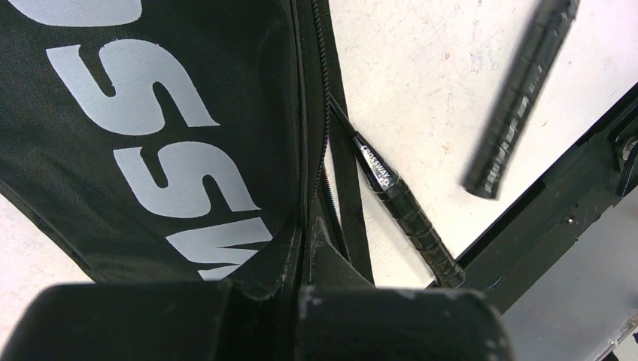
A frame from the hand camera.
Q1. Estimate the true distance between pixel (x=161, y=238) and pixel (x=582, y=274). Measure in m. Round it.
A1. about 0.57 metres

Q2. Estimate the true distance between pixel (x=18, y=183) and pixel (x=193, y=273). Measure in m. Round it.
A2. about 0.12 metres

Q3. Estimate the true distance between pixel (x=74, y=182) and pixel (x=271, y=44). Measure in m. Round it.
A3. about 0.14 metres

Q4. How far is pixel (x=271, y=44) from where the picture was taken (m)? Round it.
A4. about 0.18 metres

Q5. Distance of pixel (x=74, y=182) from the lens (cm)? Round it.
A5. about 18 centimetres

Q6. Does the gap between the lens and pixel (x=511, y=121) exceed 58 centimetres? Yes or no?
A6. no

